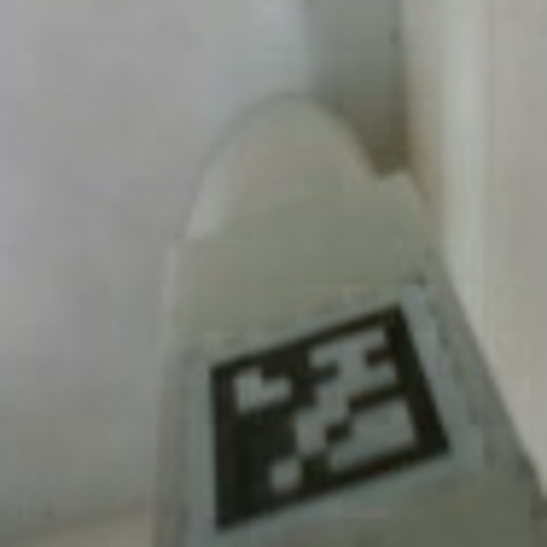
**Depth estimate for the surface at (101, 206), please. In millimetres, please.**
141

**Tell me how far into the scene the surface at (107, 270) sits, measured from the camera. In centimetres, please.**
14.3

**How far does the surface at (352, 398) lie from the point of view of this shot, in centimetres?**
8.6

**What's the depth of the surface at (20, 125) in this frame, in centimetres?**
13.8

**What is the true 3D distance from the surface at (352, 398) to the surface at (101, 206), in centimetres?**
6.5

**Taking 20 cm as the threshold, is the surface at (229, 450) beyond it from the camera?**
No.

